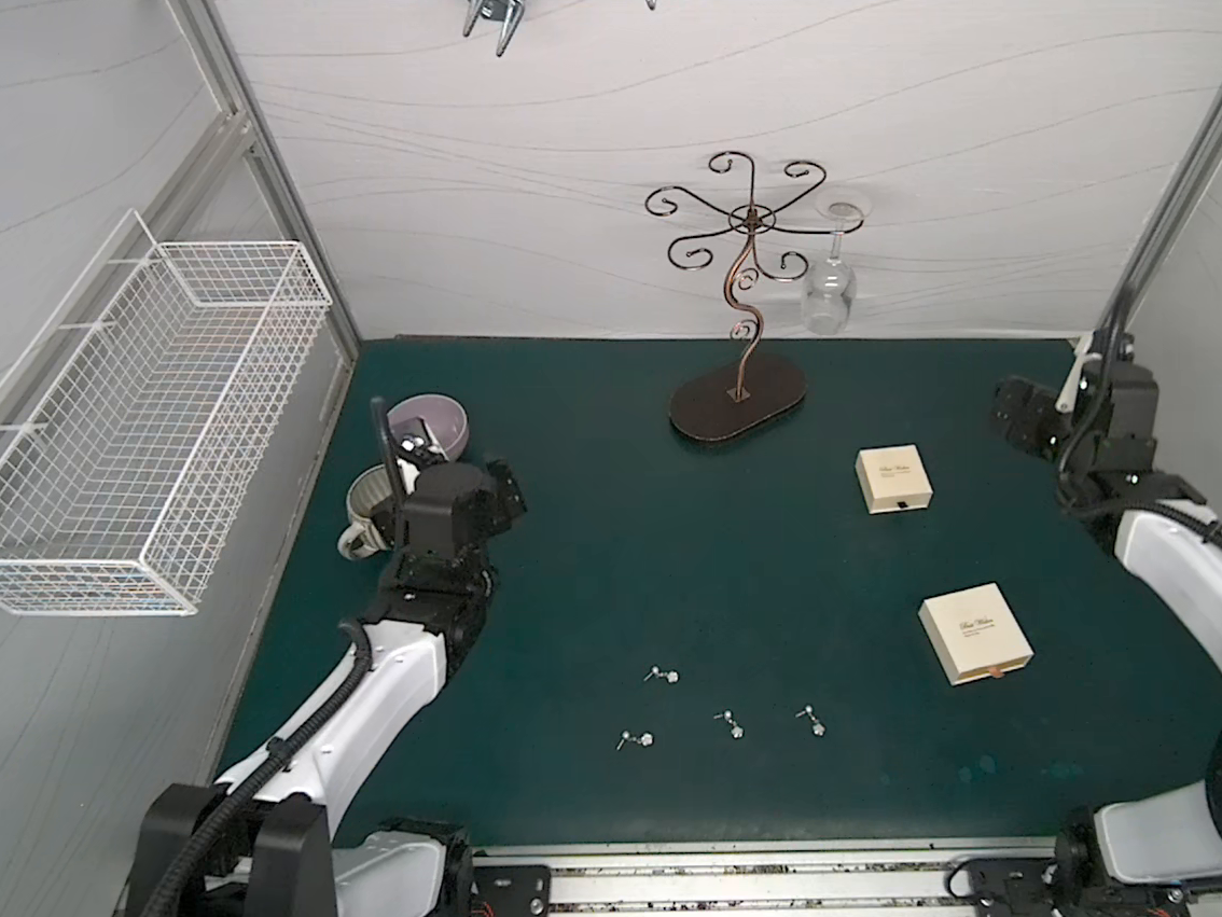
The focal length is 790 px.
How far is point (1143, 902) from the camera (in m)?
0.694
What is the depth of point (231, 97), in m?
0.920
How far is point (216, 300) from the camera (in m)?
0.825
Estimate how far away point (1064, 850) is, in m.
0.687
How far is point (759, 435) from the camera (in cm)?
112.6
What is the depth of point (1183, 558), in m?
0.564
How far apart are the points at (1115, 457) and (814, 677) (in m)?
0.415
